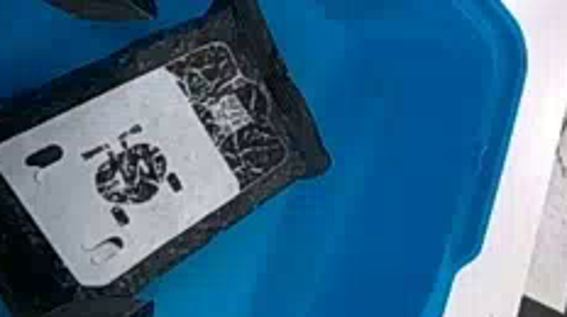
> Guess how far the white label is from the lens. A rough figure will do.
18 centimetres
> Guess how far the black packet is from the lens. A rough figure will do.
21 centimetres
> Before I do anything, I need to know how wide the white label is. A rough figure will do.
6 centimetres
